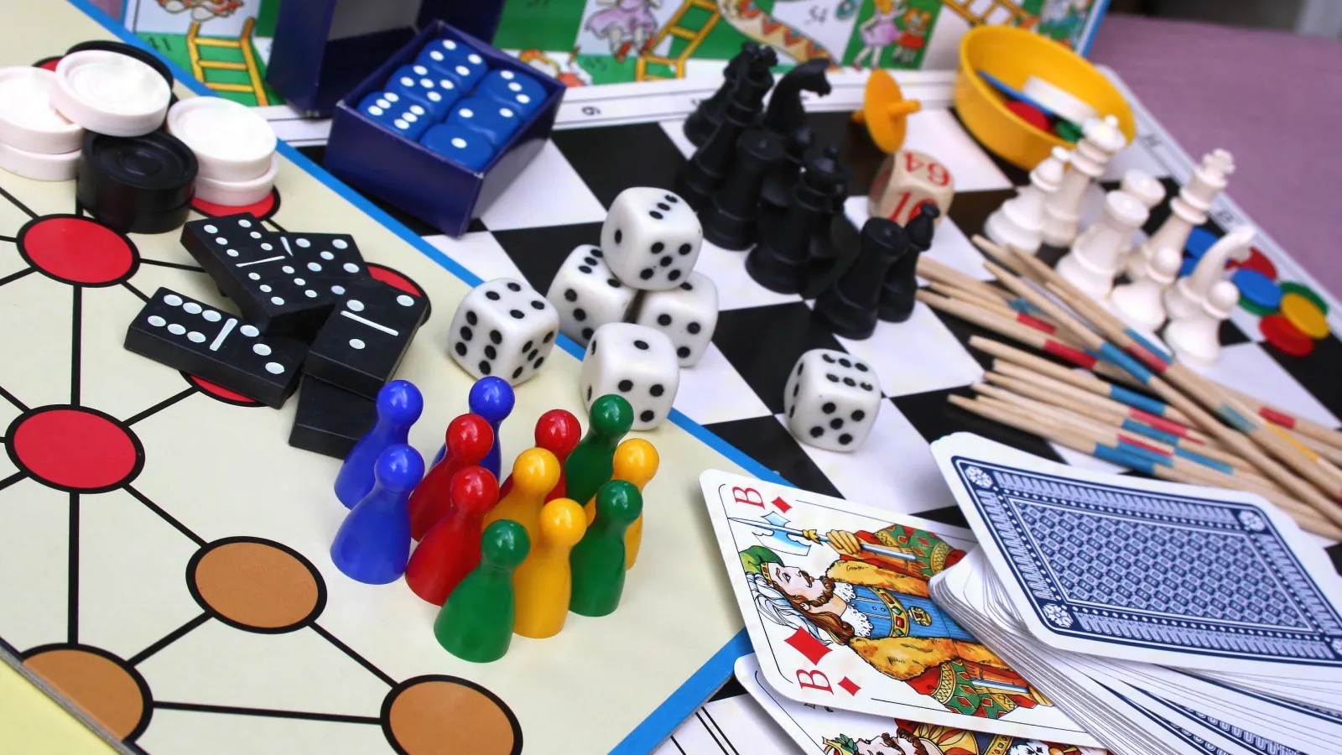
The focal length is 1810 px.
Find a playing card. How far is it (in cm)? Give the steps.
Pixel: (863, 613)
Edges: (699, 481), (1097, 744)
Size in pixels = √((1097 − 699)² + (744 − 481)²) = 477 px
Physical size ≈ 9.8 cm
Depth = focal length × physical size / size in pixels = 1810 × 9.8 / 477 = 37.2 cm
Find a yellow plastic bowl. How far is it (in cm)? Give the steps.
Pixel: (1013, 73)
Edges: (957, 75), (1131, 111)
Size in pixels = √((1131 − 957)² + (111 − 75)²) = 178 px
Physical size ≈ 5.6 cm
Depth = focal length × physical size / size in pixels = 1810 × 5.6 / 178 = 56.9 cm
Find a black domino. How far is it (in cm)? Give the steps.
Pixel: (216, 346)
Edges: (136, 316), (297, 377)
Size in pixels = √((297 − 136)² + (377 − 316)²) = 172 px
Physical size ≈ 3.4 cm
Depth = focal length × physical size / size in pixels = 1810 × 3.4 / 172 = 35.8 cm
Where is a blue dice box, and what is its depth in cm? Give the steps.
Pixel: (423, 164)
Edges: (326, 167), (552, 124)
Size in pixels = √((552 − 326)² + (167 − 124)²) = 230 px
Physical size ≈ 5.4 cm
Depth = focal length × physical size / size in pixels = 1810 × 5.4 / 230 = 42.5 cm
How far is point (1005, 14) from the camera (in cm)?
58.6
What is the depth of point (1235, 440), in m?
0.46
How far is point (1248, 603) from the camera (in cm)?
40.0
